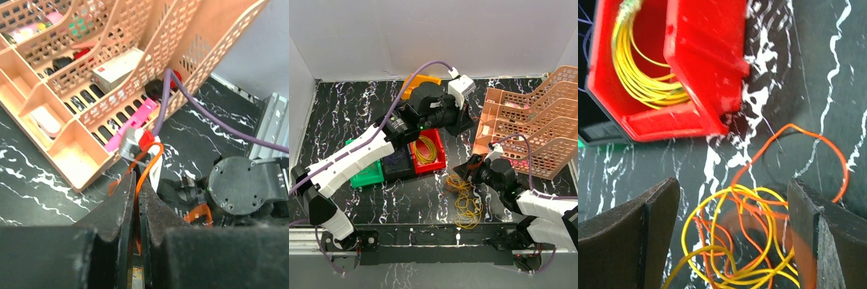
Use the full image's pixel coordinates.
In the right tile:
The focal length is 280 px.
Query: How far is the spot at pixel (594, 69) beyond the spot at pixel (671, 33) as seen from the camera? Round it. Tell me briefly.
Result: by 7 cm
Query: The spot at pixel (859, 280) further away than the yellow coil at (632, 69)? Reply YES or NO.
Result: NO.
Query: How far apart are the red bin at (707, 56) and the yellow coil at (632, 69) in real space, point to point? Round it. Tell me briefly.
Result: It comes to 9 cm.
